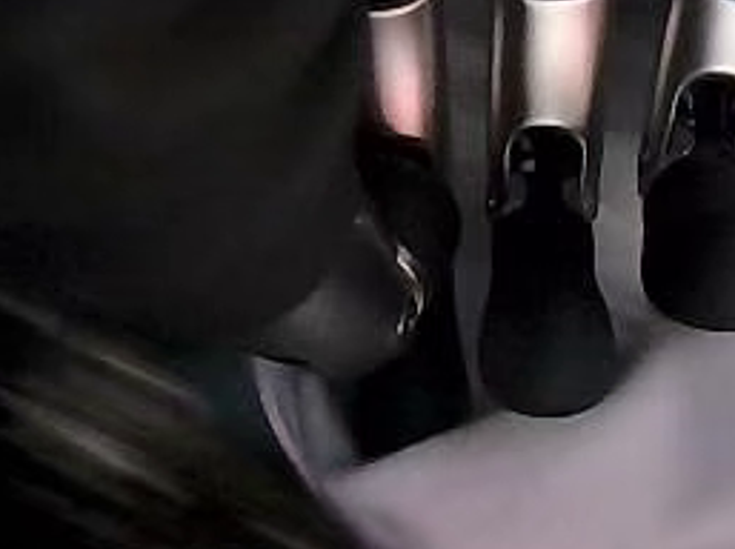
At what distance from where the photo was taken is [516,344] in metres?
0.109

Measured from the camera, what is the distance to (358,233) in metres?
0.096

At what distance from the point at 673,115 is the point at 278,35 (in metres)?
0.071

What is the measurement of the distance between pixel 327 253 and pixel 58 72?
0.119 ft

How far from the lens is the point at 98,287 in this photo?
78 mm

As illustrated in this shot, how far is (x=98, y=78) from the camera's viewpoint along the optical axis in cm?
5.9

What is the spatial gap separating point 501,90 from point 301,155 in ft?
0.176

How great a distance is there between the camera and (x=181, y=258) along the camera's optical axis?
0.249 feet

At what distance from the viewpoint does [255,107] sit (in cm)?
6.7

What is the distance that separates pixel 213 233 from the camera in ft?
0.244

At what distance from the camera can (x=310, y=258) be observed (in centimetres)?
8.6

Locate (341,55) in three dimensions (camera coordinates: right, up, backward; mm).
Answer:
(-2, 16, -72)

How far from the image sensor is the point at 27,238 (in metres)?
0.073

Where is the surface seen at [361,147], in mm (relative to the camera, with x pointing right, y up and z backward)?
(-1, 16, -119)

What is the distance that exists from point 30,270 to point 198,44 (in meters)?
0.027

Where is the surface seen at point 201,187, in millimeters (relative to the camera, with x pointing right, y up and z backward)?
(-12, 6, -70)
